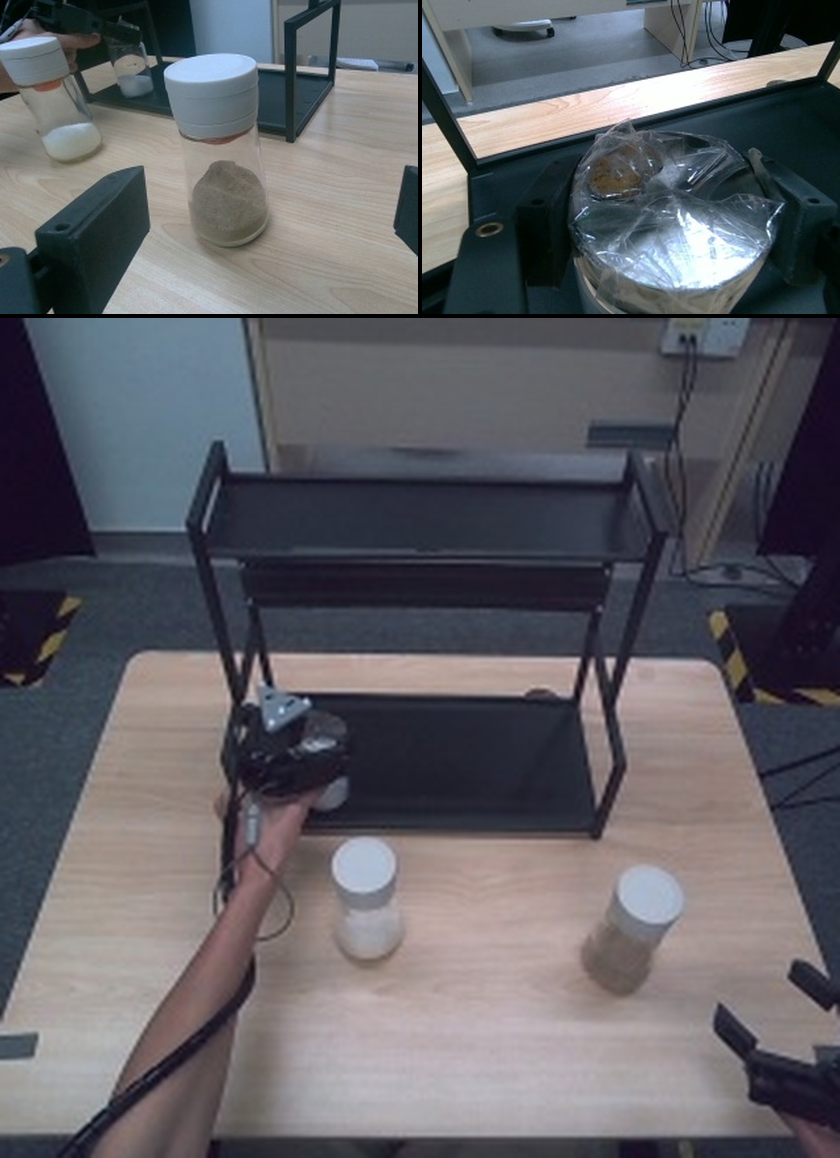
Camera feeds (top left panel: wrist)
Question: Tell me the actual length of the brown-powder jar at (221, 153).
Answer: approximately 146 mm

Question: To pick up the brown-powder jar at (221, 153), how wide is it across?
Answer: approximately 54 mm

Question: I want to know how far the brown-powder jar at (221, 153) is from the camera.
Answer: approximately 190 mm

